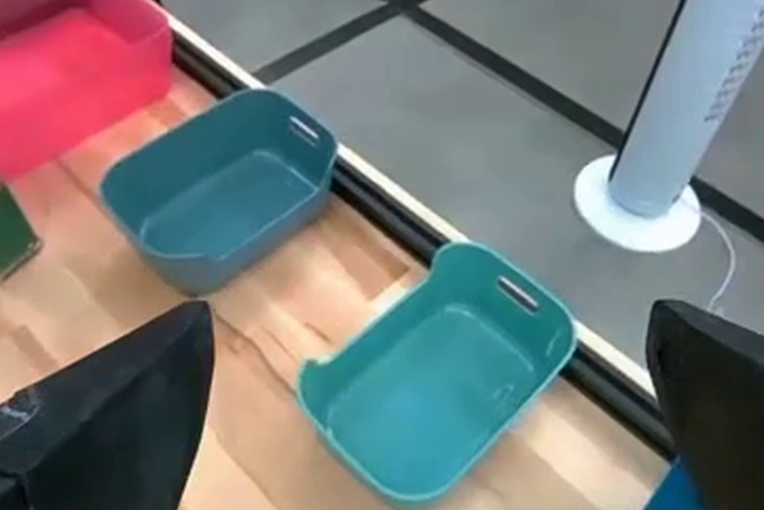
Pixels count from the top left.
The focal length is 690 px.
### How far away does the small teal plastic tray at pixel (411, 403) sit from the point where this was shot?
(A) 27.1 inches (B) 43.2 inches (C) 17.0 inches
(C)

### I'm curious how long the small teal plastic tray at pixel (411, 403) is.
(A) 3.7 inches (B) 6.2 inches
(B)

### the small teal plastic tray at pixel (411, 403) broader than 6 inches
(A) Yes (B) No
(B)

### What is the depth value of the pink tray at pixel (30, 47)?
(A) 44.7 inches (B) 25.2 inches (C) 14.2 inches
(B)

